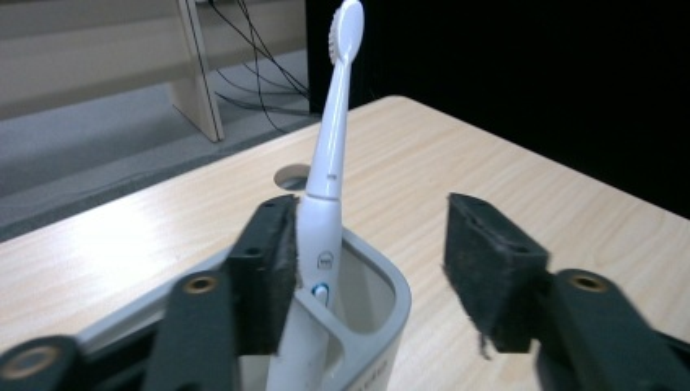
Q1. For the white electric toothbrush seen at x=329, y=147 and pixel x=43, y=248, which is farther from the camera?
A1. pixel x=43, y=248

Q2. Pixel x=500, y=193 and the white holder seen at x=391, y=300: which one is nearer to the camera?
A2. the white holder seen at x=391, y=300

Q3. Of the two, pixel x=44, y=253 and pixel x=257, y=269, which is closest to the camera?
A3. pixel x=257, y=269

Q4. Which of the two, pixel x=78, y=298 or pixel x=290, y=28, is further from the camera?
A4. pixel x=290, y=28

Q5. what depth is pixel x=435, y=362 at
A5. roughly 22.7 cm

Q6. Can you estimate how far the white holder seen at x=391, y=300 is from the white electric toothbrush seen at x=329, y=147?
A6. roughly 6.7 cm

